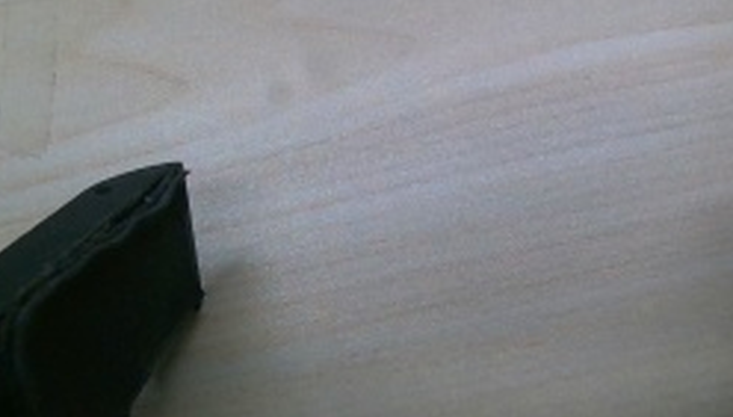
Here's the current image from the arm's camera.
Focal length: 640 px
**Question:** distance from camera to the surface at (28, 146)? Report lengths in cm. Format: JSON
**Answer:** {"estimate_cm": 11.7}

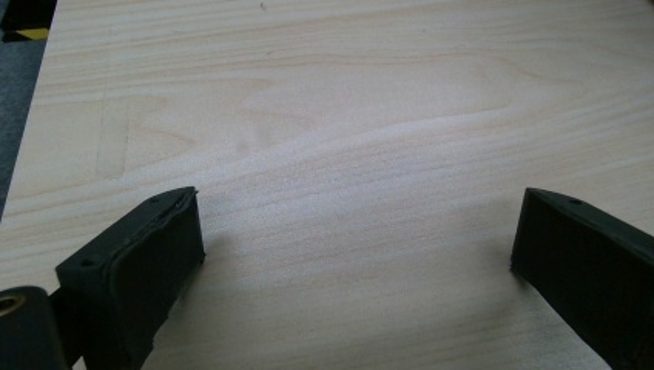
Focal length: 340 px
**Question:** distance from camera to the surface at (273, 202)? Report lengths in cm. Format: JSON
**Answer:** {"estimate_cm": 10.7}

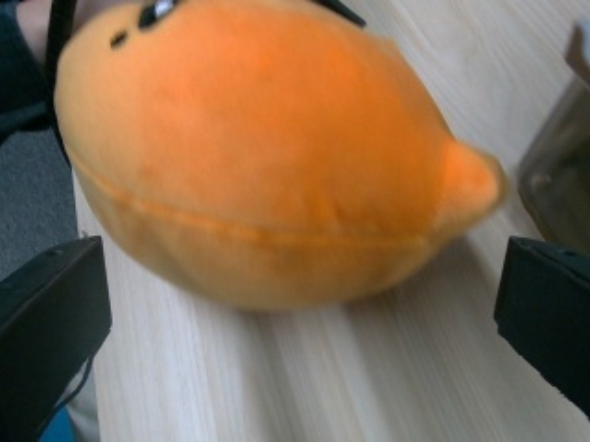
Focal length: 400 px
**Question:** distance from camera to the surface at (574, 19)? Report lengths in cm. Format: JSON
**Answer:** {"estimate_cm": 25.7}

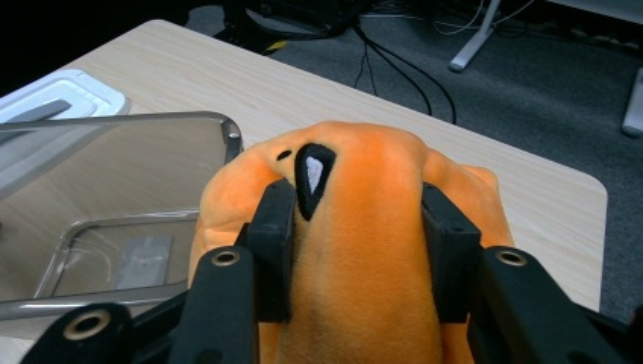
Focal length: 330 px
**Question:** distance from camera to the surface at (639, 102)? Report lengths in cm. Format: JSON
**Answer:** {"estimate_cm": 140.3}

